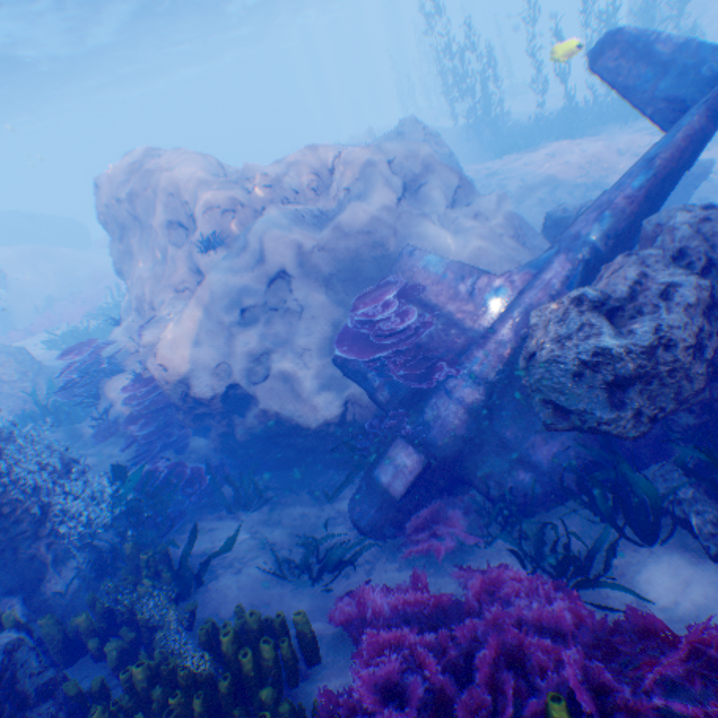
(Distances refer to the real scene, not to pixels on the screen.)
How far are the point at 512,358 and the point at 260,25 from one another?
177 ft

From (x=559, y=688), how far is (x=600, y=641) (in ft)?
2.17

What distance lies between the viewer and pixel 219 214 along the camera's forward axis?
12.4 meters

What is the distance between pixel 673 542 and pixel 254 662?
15.2 ft

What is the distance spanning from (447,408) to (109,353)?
9.59m

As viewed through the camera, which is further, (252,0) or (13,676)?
(252,0)

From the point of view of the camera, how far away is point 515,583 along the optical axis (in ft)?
16.8

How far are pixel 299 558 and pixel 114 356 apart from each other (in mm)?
8262

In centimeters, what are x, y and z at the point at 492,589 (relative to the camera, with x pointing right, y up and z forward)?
(150, -258, 552)

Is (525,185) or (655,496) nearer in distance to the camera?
(655,496)

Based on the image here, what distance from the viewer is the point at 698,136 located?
7.30 meters

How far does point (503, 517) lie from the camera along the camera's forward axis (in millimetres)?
6972

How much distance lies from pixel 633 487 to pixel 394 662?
3359 millimetres

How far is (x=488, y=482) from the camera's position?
747cm

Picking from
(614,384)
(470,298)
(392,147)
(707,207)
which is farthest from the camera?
(392,147)

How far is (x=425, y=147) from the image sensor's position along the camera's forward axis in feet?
36.1

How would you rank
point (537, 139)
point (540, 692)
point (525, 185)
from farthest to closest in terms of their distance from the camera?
point (537, 139), point (525, 185), point (540, 692)

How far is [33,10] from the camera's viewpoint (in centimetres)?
2405

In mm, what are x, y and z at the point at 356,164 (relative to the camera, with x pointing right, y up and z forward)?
(-19, 3973, 10370)

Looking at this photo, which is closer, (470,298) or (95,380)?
(470,298)

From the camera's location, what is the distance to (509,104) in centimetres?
3879

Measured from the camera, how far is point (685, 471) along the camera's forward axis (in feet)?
18.5

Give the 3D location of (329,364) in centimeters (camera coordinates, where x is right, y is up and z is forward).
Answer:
(-51, -11, 932)
